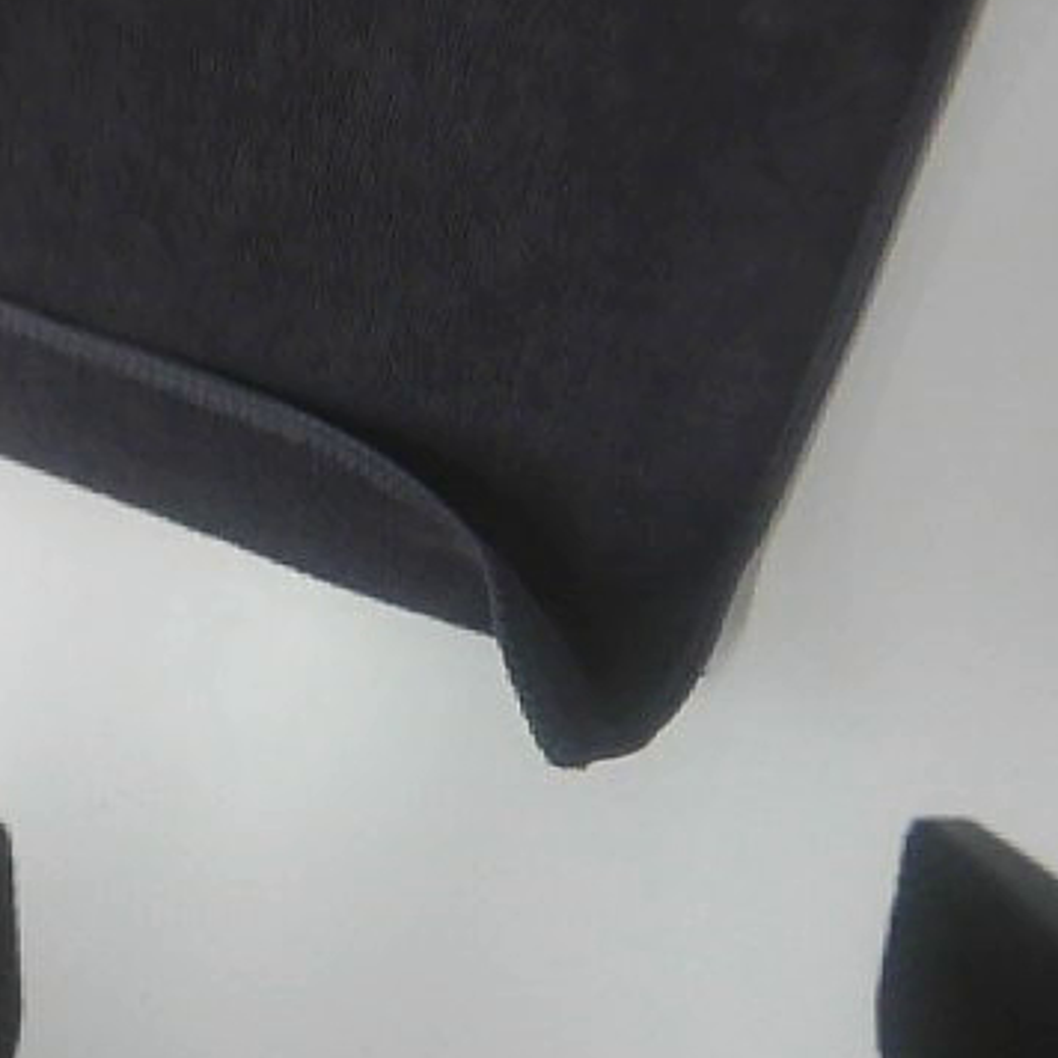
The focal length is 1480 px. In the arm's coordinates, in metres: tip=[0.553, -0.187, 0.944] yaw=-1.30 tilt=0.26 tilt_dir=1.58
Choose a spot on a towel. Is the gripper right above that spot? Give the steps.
Towel: at (239, 182)
Going straight down, the gripper lands at: (674, 413)
Gap right in the image ≈ -0.096 m
Gap up in the image ≈ 0.045 m
Image right, in the arm's axes = (cos(yaw), sin(yaw)) = (cos(-1.30), sin(-1.30)) = (0.267, -0.964)
Image up, in the arm's axes = (-sin(yaw), cos(yaw)) = (0.964, 0.267)
Move = gap right · image right + gap up · image up = -0.096 · (0.267, -0.964) + 0.045 · (0.964, 0.267) = (0.018, 0.105) m
Target = tip + move = (0.553, -0.187) + (0.018, 0.105) = (0.571, -0.082) m
Distance to move = √(0.018² + 0.105²) = 0.107 m
Lined up (within 0.02 m)? 0.107 ≥ 0.02, so no
